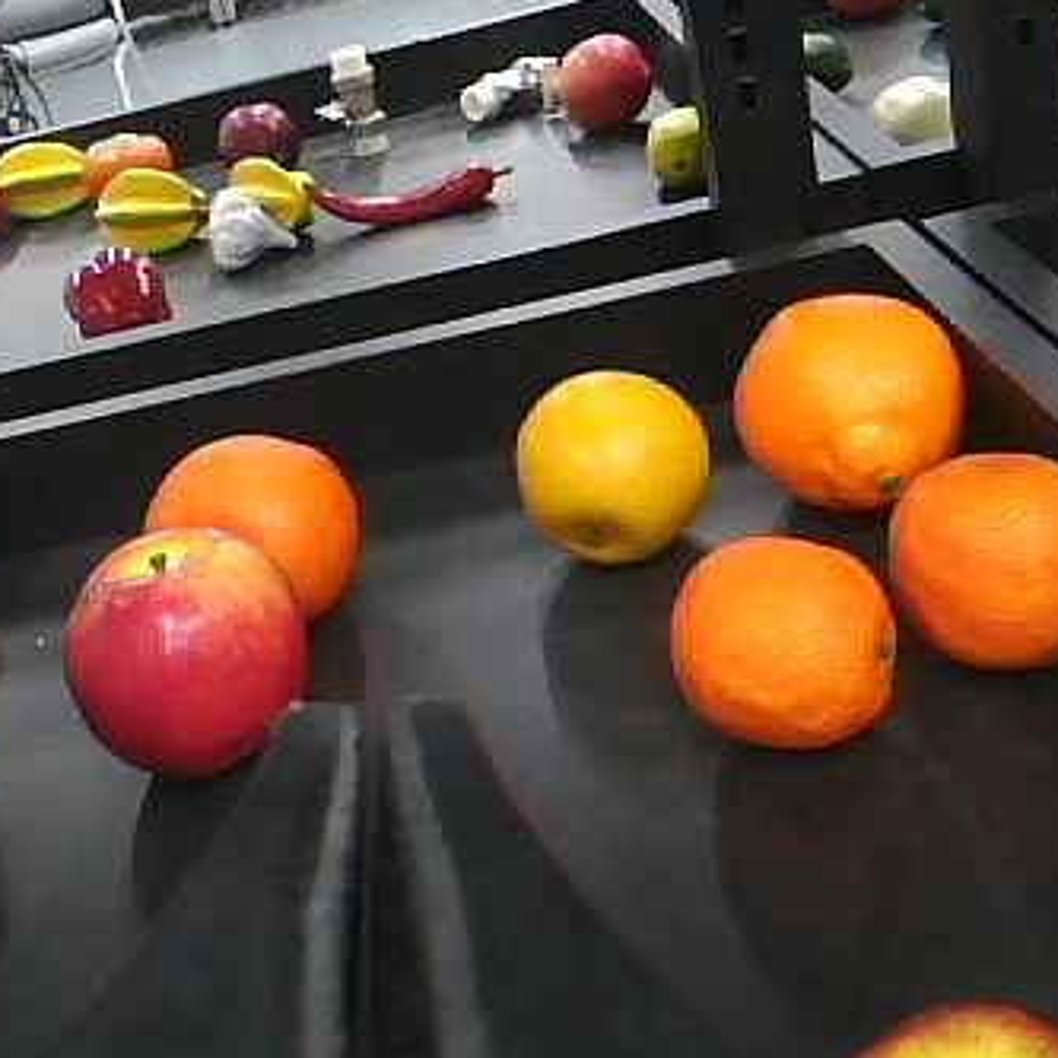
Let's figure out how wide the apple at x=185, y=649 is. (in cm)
Roughly 9.3 centimeters
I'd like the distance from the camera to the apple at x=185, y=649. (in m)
Roughly 0.593 meters
